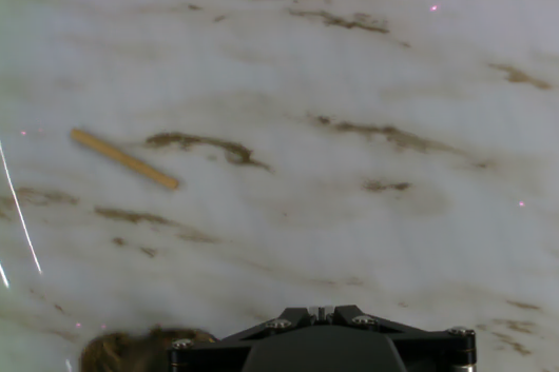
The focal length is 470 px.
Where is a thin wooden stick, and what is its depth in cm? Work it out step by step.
Position in the image: (84, 138)
Edges: (71, 131), (177, 186)
Apparent size = sqrt((177 - 71)^2 + (186 - 131)^2) = 119 px
Physical size: about 10.3 cm
Depth = focal length * physical size / apparent size = 470 * 10.3 / 119 = 40.7 cm
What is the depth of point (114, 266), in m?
0.42
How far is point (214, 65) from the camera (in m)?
0.42
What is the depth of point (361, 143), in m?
0.42
